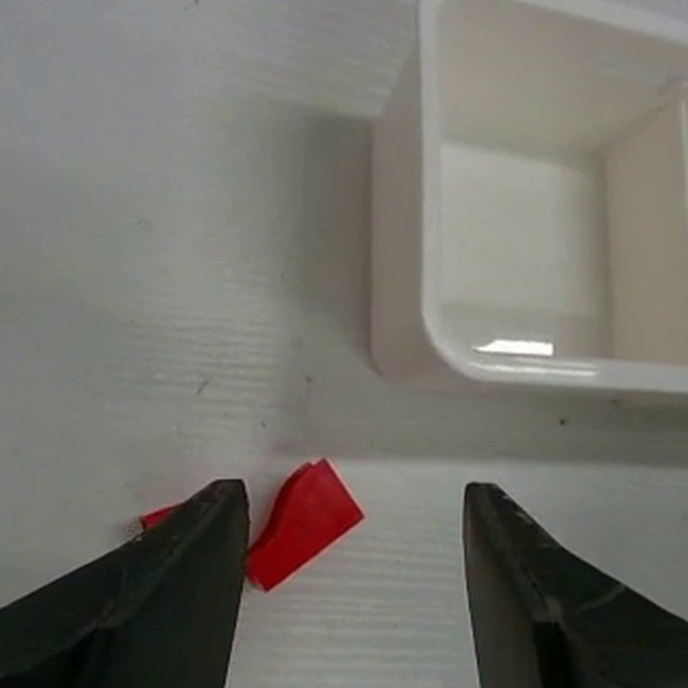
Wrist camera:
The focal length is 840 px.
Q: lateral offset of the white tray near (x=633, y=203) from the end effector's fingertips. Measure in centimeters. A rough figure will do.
Right by 8cm.
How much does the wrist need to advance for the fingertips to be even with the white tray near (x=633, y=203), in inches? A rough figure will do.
About 5in.
